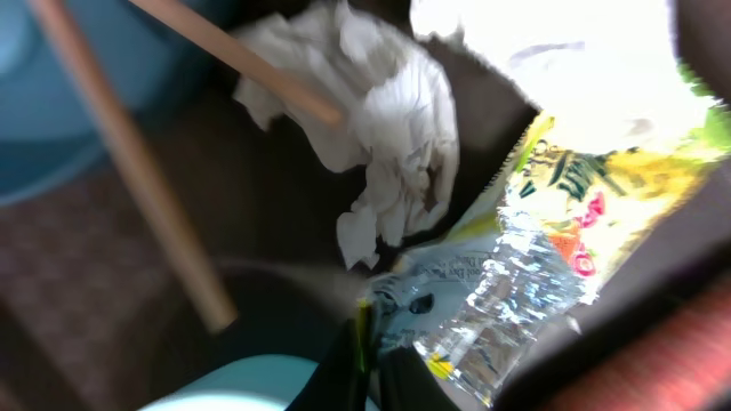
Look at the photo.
For this image, determine the depth of the spot at pixel (235, 49). I need it in inches. 3.4 inches, roughly.
For this image, determine the depth of the spot at pixel (104, 375). I need it in inches. 6.7 inches, roughly.
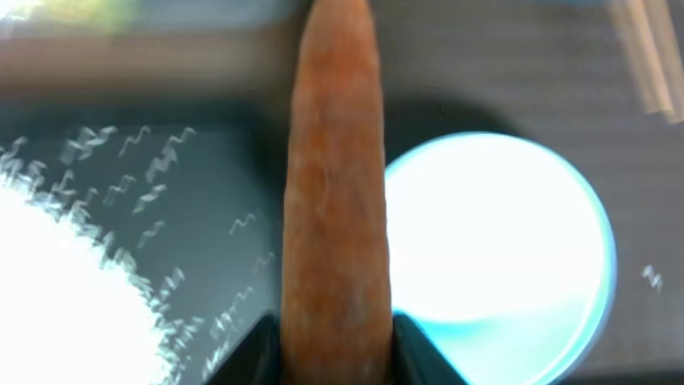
For this image, determine the depth of the spot at pixel (376, 187). I need it in inches. 3.2 inches, roughly.
For this image, determine the depth of the spot at pixel (444, 223). I need it in inches. 8.4 inches, roughly.
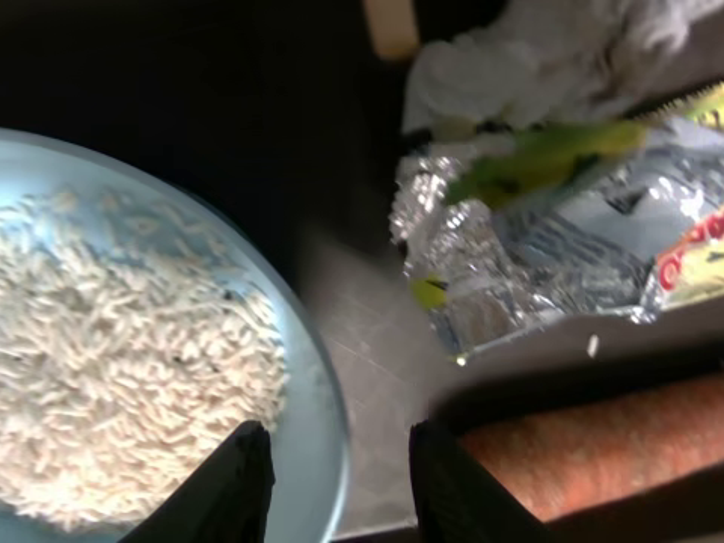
For this image, determine the depth of the spot at pixel (616, 82). I need it in inches. 3.7 inches, roughly.
For this image, determine the depth of the spot at pixel (154, 320). I need it in inches. 4.5 inches, roughly.
